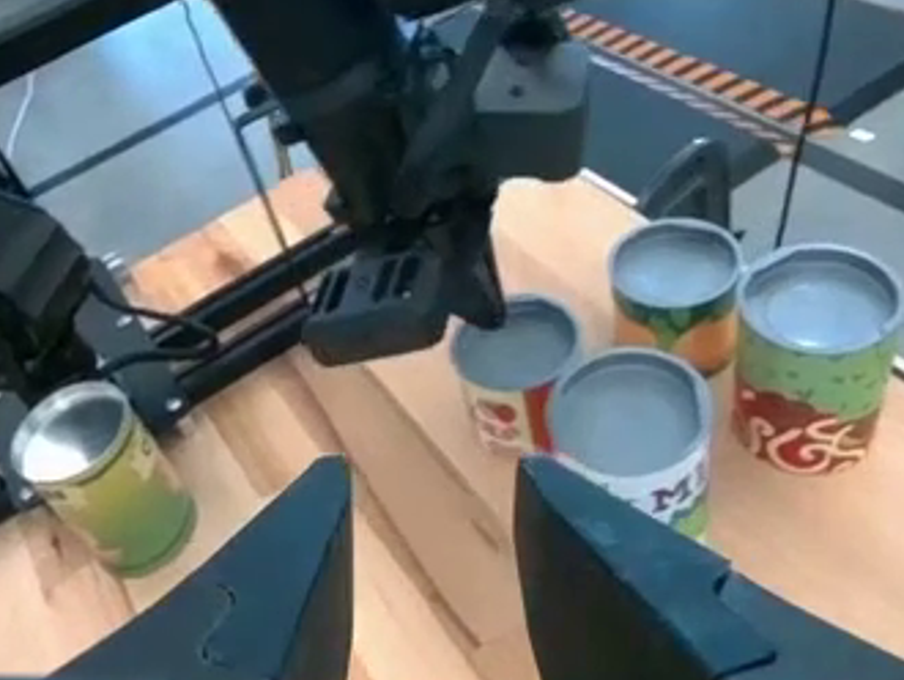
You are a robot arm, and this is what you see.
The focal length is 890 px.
the can at (820, 294) forward offset from fingertips along the gripper's pointing direction (inches) ... 10.4
the can at (820, 294) horizontal side vs hand ... right
